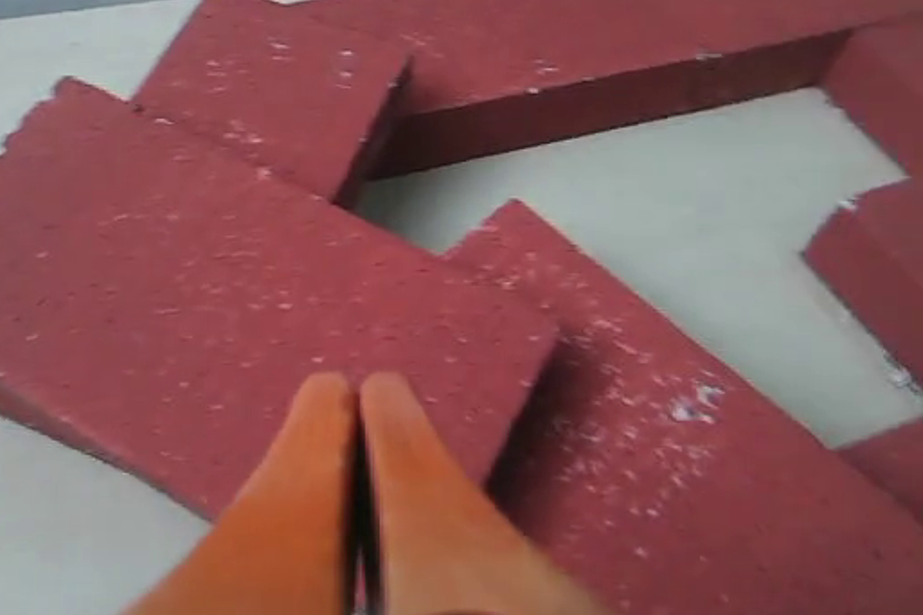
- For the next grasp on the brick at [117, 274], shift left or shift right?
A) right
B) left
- B
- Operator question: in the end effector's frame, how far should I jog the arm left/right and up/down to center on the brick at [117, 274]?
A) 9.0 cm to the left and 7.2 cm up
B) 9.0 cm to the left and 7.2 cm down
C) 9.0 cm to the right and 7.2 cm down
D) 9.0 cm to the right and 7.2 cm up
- B
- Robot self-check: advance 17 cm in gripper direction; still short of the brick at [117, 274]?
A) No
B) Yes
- B
